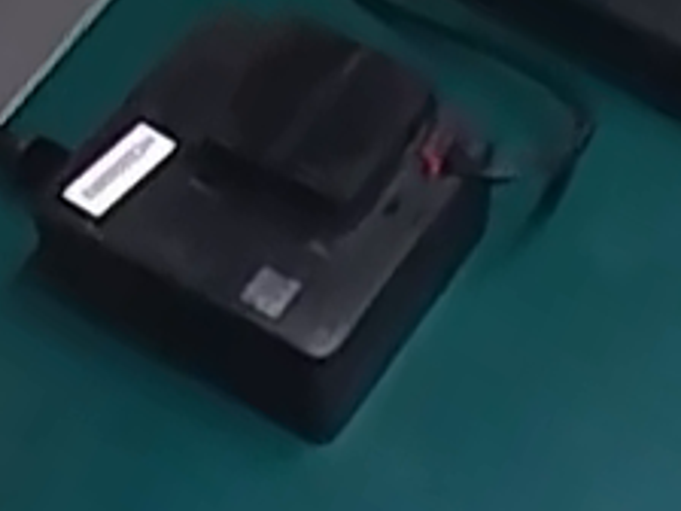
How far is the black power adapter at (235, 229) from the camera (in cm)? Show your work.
Opposite edges: (390, 54), (168, 357)
Real size ≈ 8.1 cm
Size in pixels = sqrt((390 - 168)^2 + (357 - 54)^2) = 376 px
Focal length ≈ 1830 px
Distance from the camera = focal length * real size / size in pixels = 1830 * 8.1 / 376 = 39.4 cm
